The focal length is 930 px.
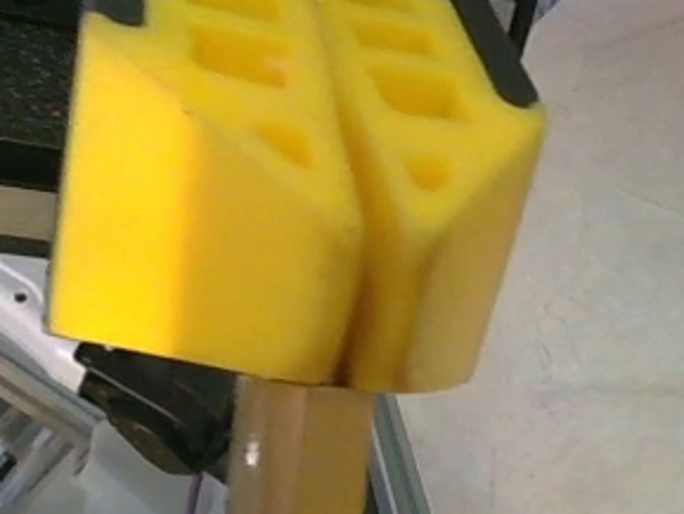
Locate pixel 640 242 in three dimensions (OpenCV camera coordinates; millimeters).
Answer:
(138, -6, 444)

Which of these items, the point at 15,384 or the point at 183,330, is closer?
the point at 183,330

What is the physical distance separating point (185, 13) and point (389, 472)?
397mm

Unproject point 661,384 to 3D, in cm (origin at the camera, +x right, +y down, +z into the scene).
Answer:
(12.7, 5.1, 37.5)

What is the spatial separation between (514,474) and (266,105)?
0.343 metres

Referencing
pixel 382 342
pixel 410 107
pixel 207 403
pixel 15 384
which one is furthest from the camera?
pixel 15 384

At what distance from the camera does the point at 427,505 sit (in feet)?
1.412

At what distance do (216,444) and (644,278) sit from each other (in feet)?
0.702

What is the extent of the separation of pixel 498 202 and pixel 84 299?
0.140ft

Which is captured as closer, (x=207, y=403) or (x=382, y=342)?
(x=382, y=342)

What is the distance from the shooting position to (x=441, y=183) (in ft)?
0.286

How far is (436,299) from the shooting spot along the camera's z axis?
84mm

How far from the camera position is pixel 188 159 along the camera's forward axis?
83 mm

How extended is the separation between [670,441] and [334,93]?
0.299m

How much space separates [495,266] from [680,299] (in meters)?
0.324

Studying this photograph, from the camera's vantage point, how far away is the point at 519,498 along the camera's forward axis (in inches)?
15.38

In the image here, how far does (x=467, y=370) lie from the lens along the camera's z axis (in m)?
0.104

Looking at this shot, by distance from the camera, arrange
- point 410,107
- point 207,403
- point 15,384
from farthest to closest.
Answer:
point 15,384
point 207,403
point 410,107

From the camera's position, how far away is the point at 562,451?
1.281 feet

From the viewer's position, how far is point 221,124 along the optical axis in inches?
3.23

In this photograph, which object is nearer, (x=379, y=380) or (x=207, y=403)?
(x=379, y=380)

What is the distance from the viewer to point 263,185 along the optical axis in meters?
0.080

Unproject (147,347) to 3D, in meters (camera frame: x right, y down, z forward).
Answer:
(-0.019, 0.009, 0.090)
